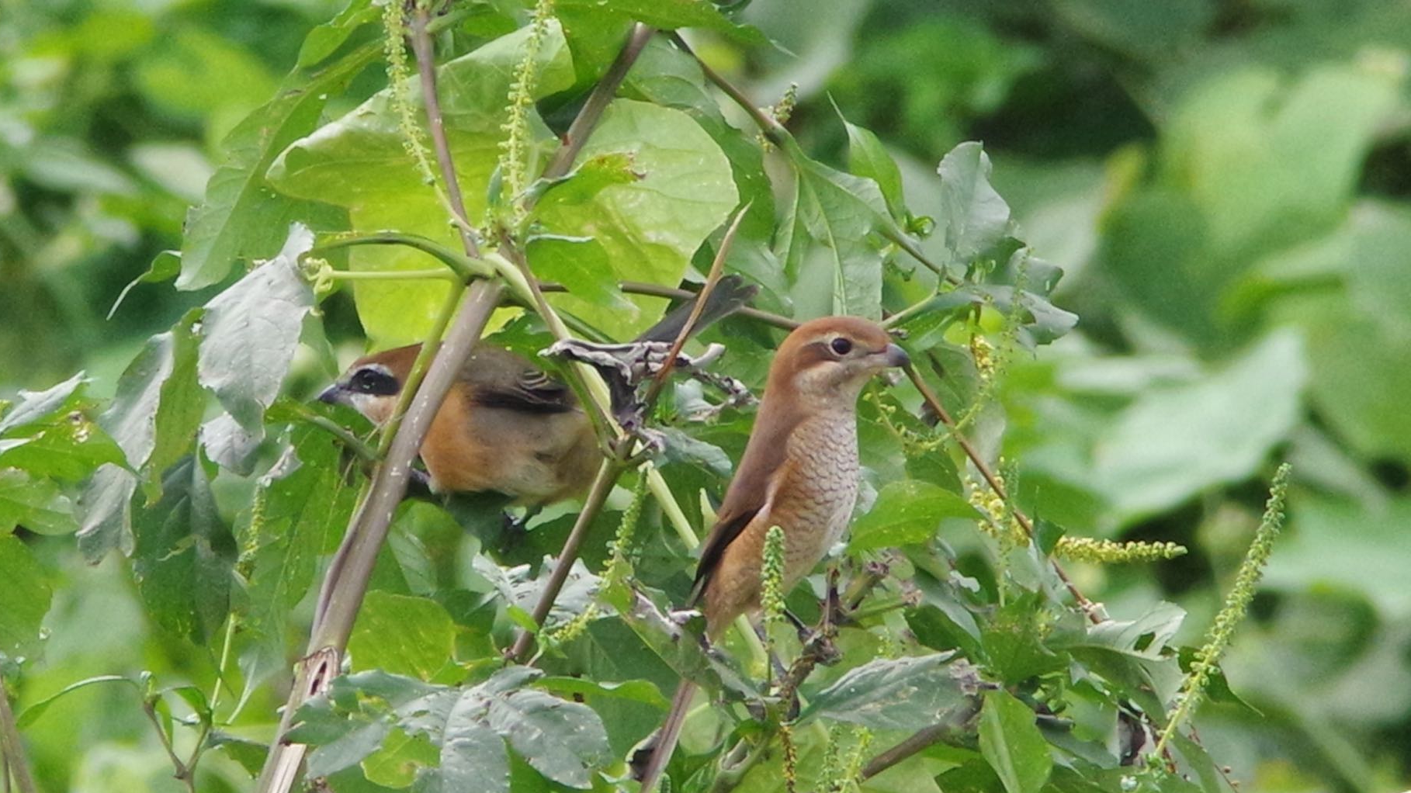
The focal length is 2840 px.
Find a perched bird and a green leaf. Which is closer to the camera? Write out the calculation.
Perched bird: pixel (785, 479), depth ≈ 106.0 cm
Green leaf: pixel (396, 183), depth ≈ 96.0 cm
Depths: 96.0 < 106.0
Closer to the camera: green leaf
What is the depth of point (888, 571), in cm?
86.2
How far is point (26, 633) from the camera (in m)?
0.92
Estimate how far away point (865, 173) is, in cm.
97.1
